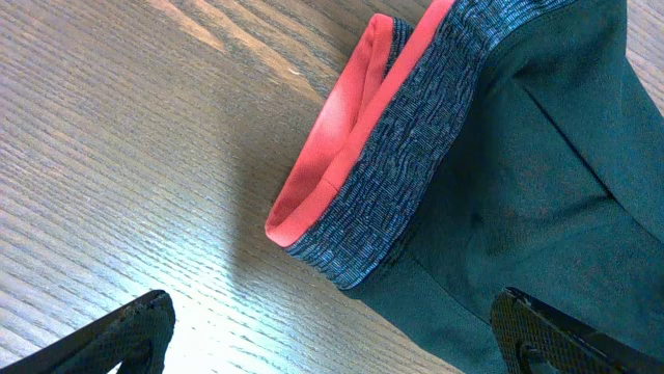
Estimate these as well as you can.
1. What is the lateral distance, with direction, from the gripper tips to the black fabric near column 537, row 219?
right 10.6 centimeters
2. Please estimate the fingertips' distance from the garment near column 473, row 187.
11.1 centimeters
3. Along the tool's pointing axis, how far past the tip is the black fabric near column 537, row 219?
7.9 centimeters
